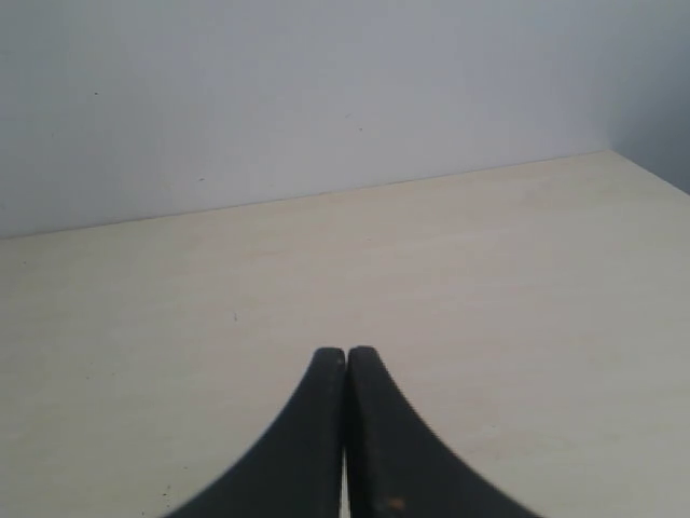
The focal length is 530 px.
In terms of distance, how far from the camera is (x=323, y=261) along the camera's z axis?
1.762 feet

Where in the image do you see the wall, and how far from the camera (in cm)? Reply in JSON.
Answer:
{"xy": [322, 97], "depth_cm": 62.8}

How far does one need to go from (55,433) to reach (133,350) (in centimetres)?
8.8

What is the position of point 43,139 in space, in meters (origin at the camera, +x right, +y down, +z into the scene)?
(-0.354, -0.115, 0.633)

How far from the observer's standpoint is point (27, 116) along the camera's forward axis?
61.9 centimetres

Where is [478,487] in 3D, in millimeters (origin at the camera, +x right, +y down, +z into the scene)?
(17, 31, 68)

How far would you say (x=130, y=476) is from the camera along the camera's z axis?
332 millimetres

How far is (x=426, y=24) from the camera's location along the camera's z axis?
596 mm

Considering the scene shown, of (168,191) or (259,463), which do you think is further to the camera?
(168,191)

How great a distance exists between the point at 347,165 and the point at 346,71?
11.5 cm

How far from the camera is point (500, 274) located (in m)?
0.47

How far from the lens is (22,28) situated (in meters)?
0.57

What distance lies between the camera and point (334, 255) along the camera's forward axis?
1.788 ft

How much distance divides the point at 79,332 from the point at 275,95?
33.0 cm

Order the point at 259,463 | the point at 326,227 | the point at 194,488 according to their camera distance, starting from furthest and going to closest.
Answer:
the point at 326,227
the point at 194,488
the point at 259,463

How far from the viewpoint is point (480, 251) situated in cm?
51.2

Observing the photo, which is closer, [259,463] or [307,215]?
[259,463]

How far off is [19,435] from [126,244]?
28.7 cm
